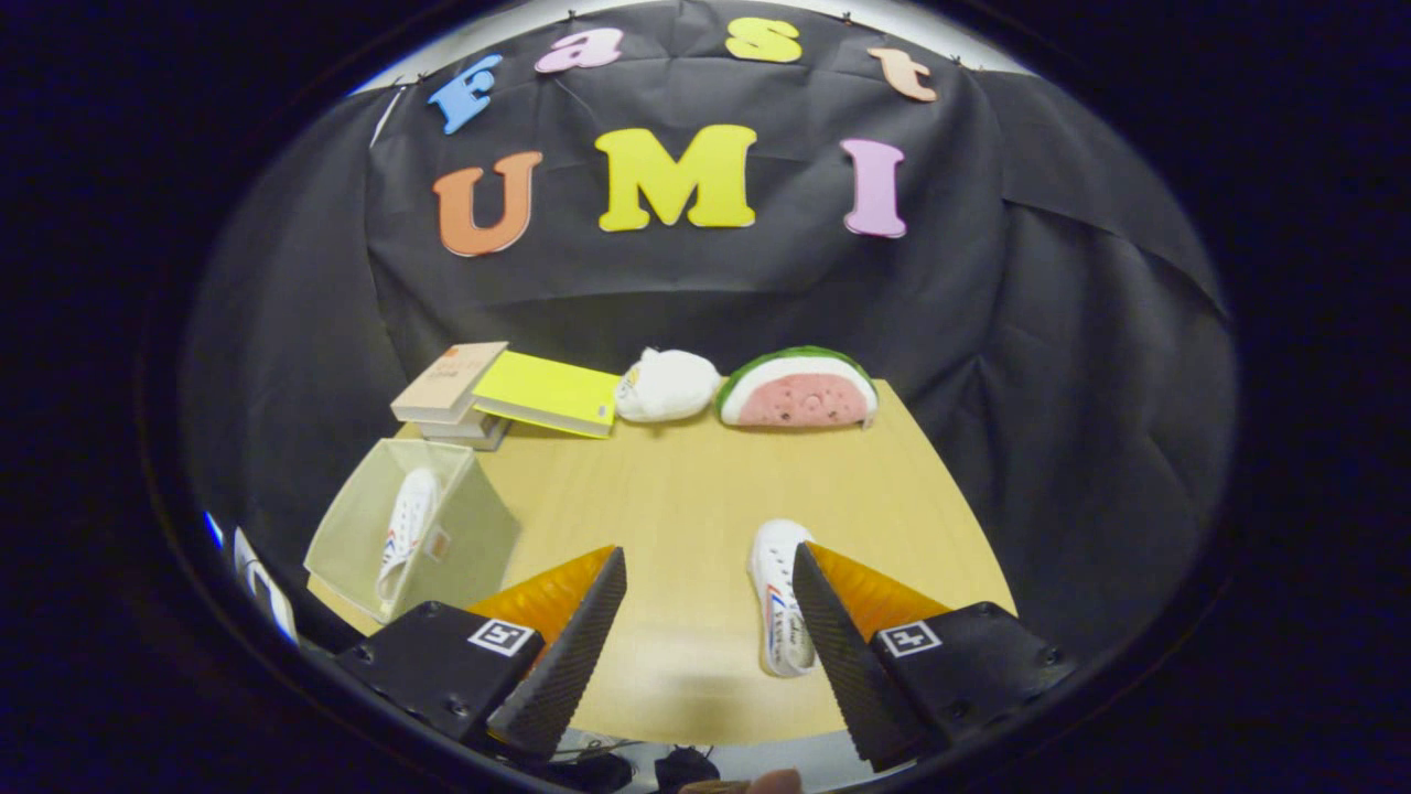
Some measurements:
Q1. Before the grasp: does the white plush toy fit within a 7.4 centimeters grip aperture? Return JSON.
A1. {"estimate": false}

